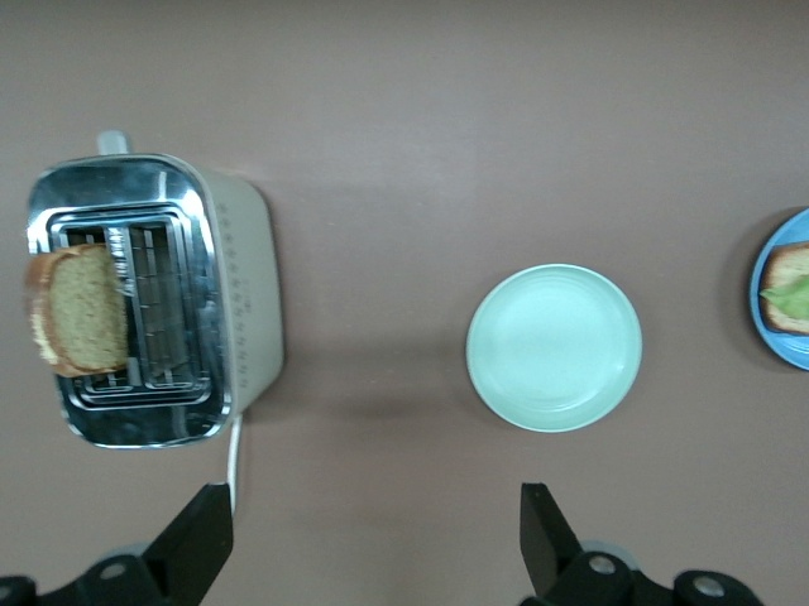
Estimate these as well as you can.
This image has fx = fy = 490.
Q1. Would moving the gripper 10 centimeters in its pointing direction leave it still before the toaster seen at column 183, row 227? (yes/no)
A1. yes

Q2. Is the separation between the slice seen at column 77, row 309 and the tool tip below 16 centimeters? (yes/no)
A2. no

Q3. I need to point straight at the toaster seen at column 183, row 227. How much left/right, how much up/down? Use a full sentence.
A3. In the plane normal to the approach direction, the tool must move to align with the toaster seen at column 183, row 227 by 17.2 centimeters left and 10.7 centimeters up.

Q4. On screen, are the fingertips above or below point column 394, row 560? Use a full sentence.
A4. The fingertips appear above point column 394, row 560 in the picture.

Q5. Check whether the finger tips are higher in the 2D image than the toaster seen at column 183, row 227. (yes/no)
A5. No.

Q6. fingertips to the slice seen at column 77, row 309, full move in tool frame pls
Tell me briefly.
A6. You'd move 25.2 centimeters left, 4.2 centimeters up and 22.4 centimeters forward.

